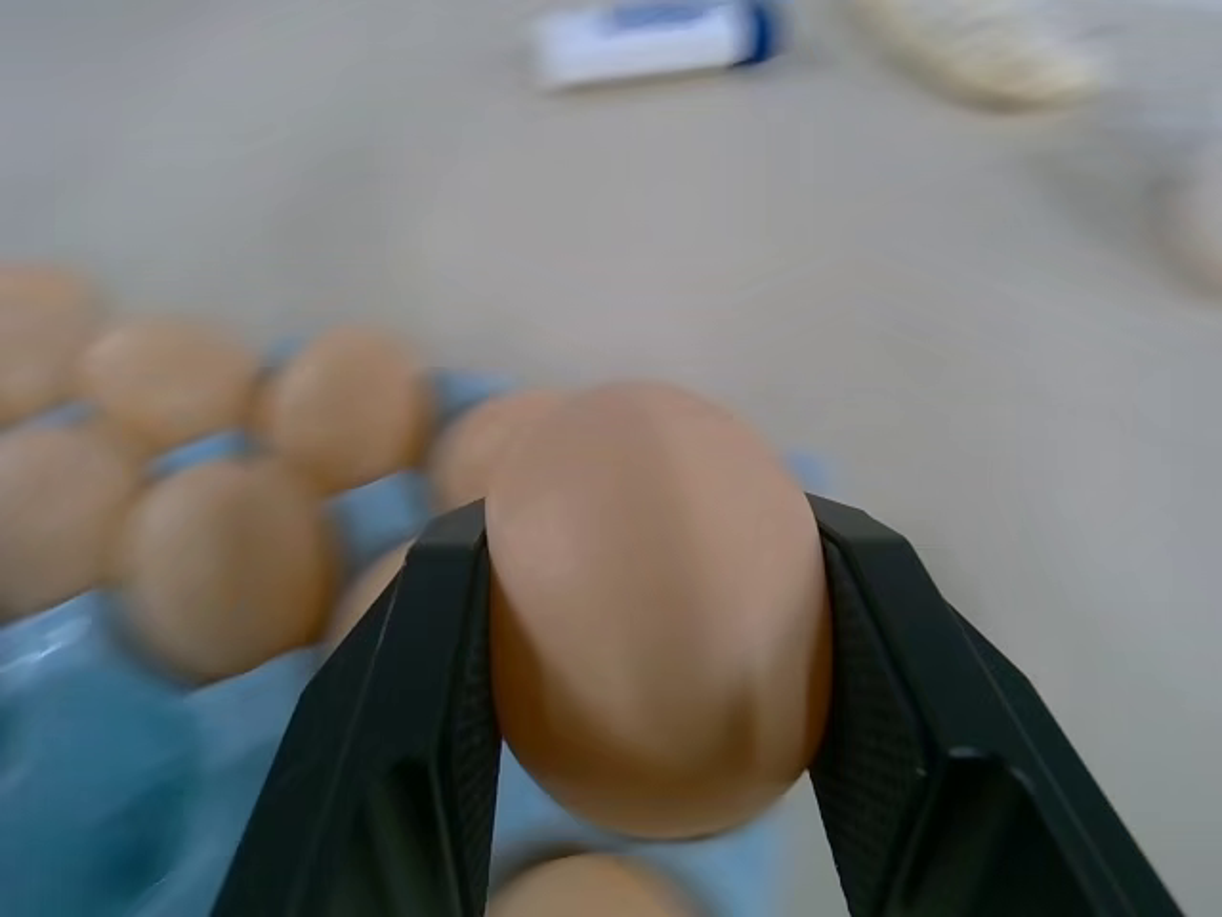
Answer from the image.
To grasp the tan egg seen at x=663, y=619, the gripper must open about 33 millimeters.
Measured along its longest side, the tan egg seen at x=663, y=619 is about 47 millimeters.
